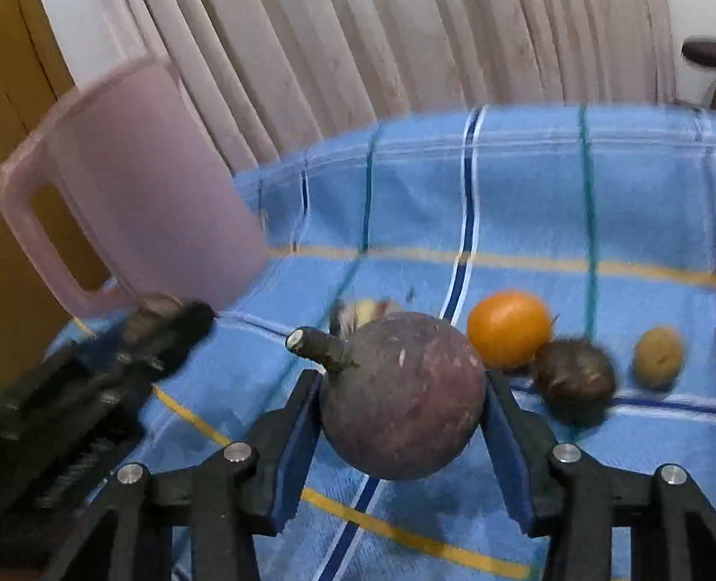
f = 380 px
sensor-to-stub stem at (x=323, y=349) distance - 4 inches
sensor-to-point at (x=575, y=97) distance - 46 inches
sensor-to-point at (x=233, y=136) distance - 31 inches
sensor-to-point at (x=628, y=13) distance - 41 inches
